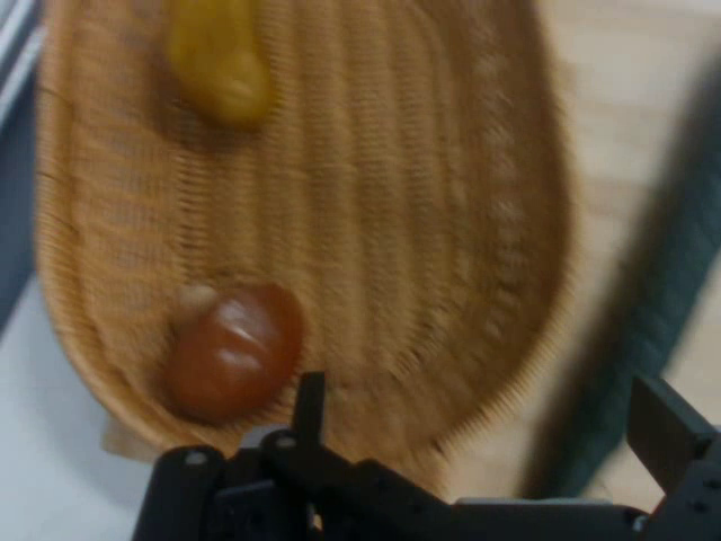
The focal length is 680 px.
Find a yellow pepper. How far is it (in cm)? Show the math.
Location: (221, 58)
Endpoints: (170, 63), (267, 63)
Apparent span = 267 − 170 = 97 px
Physical span ≈ 5.3 cm
Depth = focal length × physical span / apparent span = 680 × 5.3 / 97 = 37.2 cm
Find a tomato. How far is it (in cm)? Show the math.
Location: (234, 353)
Endpoints: (169, 407), (300, 312)
Apparent span = √((300 − 169)² + (407 − 312)²) = 162 px
Physical span ≈ 8.3 cm
Depth = focal length × physical span / apparent span = 680 × 8.3 / 162 = 34.8 cm
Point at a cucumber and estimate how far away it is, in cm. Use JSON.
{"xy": [665, 306], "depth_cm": 36.6}
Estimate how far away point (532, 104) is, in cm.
35.7
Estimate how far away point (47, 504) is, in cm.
37.9
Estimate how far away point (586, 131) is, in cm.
40.9
